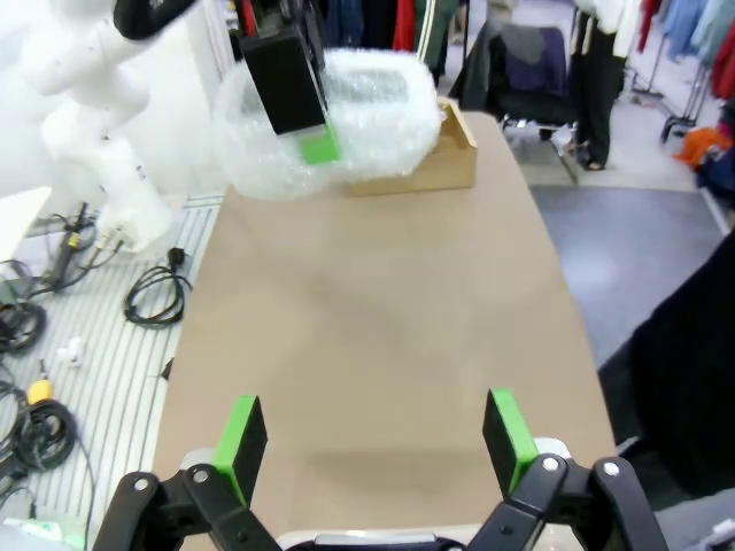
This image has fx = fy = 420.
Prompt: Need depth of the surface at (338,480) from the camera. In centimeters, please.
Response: 44.9 cm

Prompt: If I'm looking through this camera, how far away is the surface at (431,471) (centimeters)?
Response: 44.9 cm

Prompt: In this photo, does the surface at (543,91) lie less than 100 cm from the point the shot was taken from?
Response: no

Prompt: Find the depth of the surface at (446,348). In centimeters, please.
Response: 55.2 cm

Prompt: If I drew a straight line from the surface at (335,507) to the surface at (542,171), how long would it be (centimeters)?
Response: 226.5 cm

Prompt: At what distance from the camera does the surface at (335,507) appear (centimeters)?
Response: 42.7 cm

